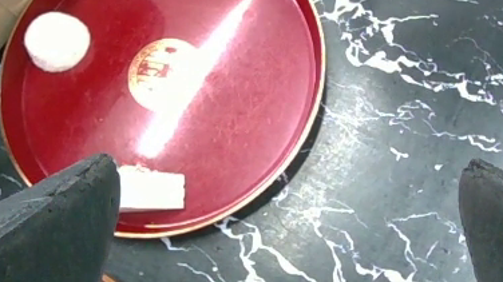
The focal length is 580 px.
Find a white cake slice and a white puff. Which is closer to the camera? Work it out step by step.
White cake slice: at (150, 189), depth ≈ 48.2 cm
White puff: at (56, 39), depth ≈ 53.2 cm
Compare the depths: 48.2 < 53.2
Answer: white cake slice
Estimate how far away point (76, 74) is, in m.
0.55
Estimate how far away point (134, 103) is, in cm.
53.2
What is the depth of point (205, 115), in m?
0.52
